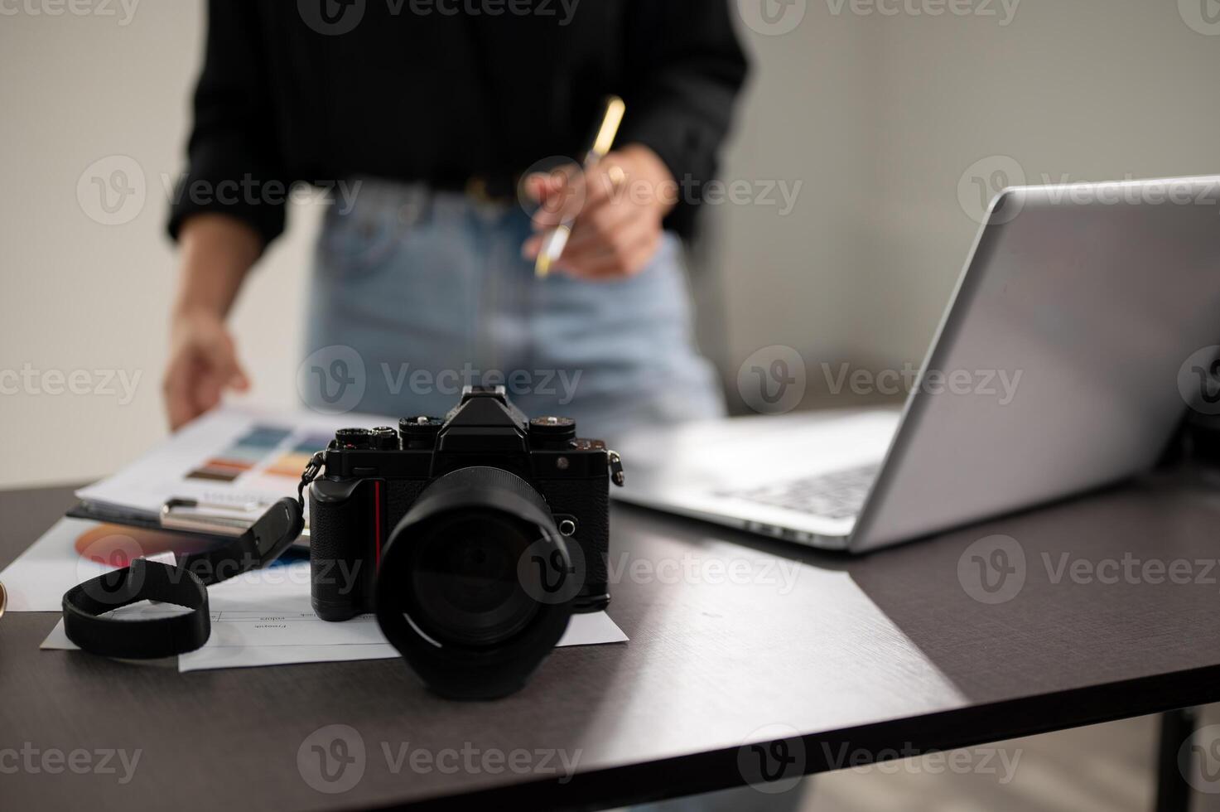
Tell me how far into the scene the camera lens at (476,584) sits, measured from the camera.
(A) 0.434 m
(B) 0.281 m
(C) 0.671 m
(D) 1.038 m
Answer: (C) 0.671 m
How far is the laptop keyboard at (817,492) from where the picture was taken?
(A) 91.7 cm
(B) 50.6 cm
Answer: (A) 91.7 cm
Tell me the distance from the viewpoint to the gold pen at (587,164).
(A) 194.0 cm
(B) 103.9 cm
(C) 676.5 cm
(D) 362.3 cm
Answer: (B) 103.9 cm
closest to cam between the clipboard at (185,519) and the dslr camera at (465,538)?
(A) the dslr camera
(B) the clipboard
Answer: (A) the dslr camera
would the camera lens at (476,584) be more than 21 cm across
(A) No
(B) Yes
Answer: (A) No
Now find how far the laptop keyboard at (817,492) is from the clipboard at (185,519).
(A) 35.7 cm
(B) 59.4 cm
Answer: (A) 35.7 cm
